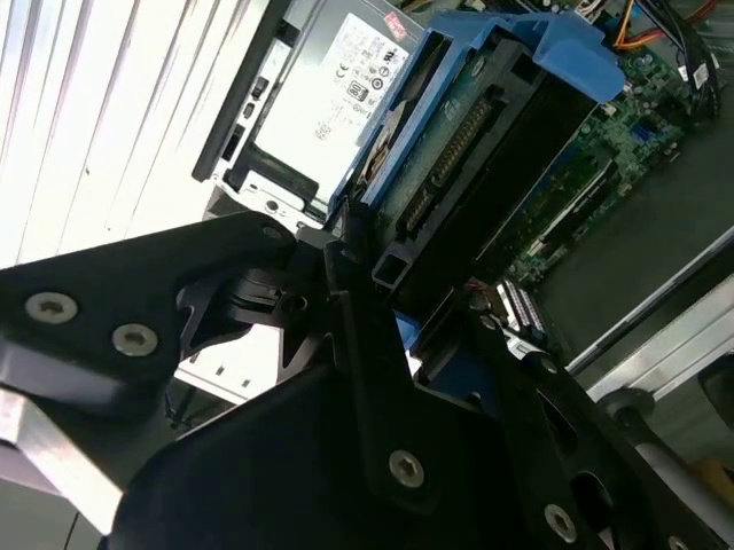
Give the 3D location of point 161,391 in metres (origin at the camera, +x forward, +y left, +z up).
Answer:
(0.067, 0.030, -0.017)

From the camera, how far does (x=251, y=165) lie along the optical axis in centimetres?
30.2

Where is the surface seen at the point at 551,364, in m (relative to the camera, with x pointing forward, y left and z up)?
(0.120, -0.049, -0.024)

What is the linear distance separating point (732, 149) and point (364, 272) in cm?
40.3

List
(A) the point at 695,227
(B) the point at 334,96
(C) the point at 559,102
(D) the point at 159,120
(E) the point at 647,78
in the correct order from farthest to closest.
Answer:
1. (D) the point at 159,120
2. (E) the point at 647,78
3. (A) the point at 695,227
4. (B) the point at 334,96
5. (C) the point at 559,102

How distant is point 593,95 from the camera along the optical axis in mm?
102

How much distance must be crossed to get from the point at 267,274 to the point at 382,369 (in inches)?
1.60

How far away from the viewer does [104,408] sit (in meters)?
0.063

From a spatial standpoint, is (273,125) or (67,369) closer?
(67,369)

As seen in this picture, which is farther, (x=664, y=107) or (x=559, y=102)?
(x=664, y=107)

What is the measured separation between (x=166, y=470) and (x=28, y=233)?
2.007 ft

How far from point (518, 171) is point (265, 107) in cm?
21.6

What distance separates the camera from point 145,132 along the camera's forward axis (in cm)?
46.5

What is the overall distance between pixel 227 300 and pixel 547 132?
8.5 cm

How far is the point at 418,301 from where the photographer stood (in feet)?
0.435

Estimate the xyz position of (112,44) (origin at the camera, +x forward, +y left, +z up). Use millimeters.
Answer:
(422, 236, 215)

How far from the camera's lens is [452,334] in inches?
4.93

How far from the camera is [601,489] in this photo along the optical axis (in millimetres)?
90

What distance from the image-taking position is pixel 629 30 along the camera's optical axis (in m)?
0.356

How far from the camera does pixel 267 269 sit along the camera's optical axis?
10.6cm

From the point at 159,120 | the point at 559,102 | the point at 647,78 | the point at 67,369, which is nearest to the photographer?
the point at 67,369

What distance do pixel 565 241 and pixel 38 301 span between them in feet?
1.638

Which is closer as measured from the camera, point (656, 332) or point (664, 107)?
point (656, 332)
